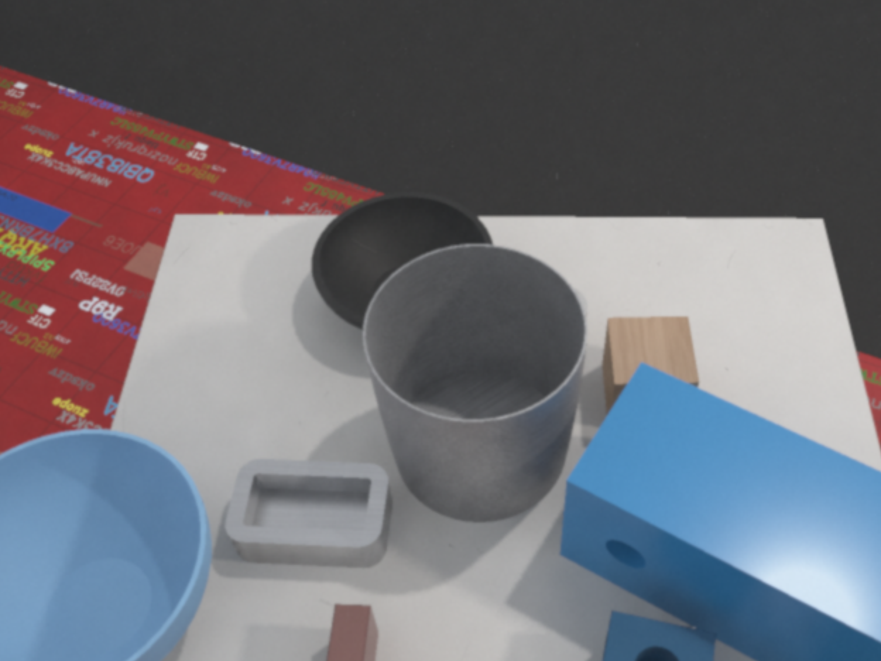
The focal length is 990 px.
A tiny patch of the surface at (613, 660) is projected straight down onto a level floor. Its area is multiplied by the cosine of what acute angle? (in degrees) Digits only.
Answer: 0
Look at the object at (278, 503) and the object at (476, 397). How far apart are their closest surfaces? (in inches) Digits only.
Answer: 0.3
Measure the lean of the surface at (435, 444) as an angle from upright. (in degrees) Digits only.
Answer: 1
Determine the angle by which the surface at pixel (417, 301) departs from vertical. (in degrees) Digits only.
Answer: 2
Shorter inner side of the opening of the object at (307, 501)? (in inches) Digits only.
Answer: 1.2
